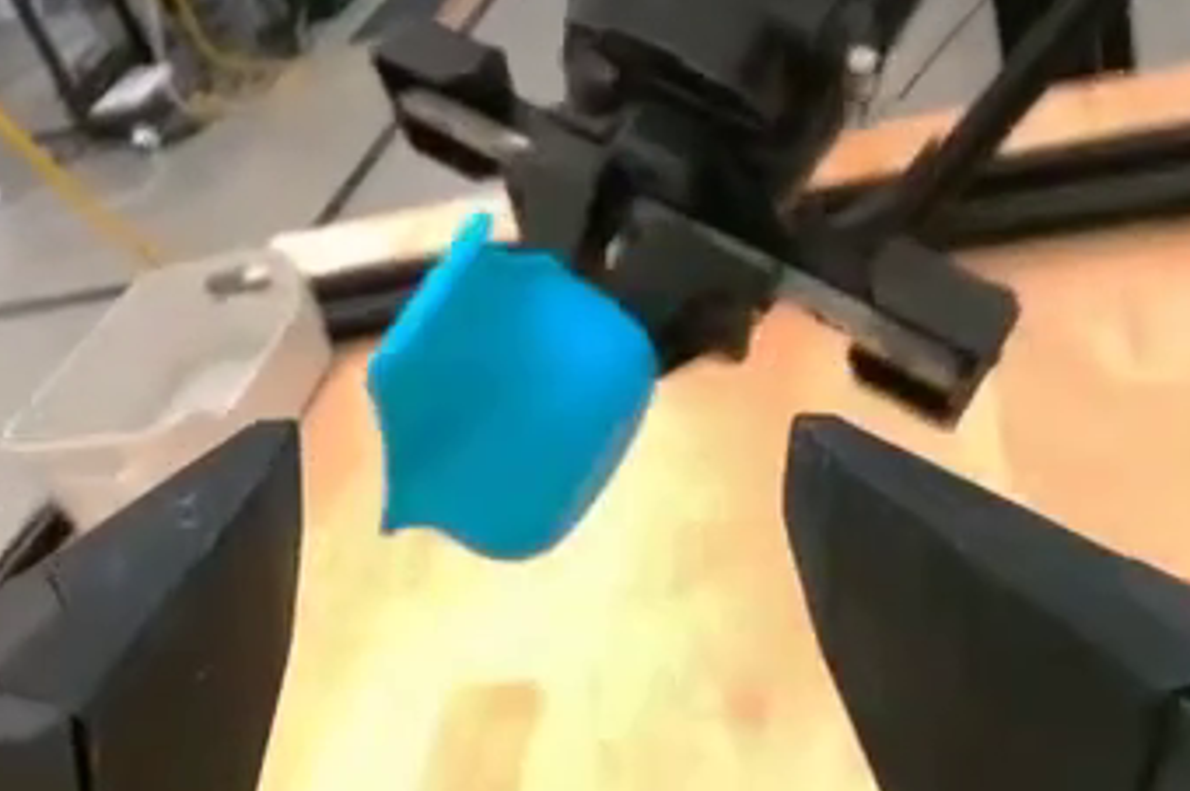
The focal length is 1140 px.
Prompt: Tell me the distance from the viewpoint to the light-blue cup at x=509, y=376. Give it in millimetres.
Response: 222 millimetres.

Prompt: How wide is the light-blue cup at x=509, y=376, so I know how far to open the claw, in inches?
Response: 2.1 inches.

